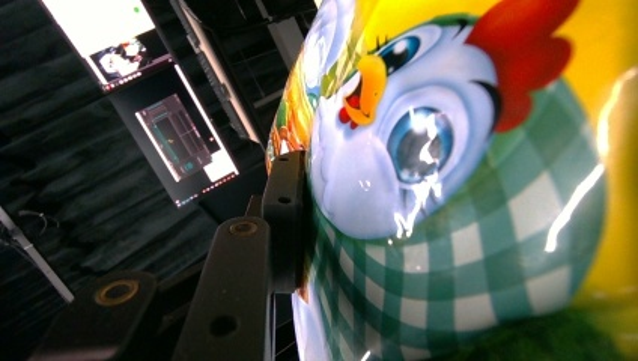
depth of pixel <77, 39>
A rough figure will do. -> Close to 144 cm.
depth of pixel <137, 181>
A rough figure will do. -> Close to 205 cm.
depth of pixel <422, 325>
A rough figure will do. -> Close to 6 cm.
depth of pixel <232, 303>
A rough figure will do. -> Close to 6 cm.
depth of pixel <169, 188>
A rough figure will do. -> Close to 165 cm.
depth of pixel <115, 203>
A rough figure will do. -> Close to 205 cm.
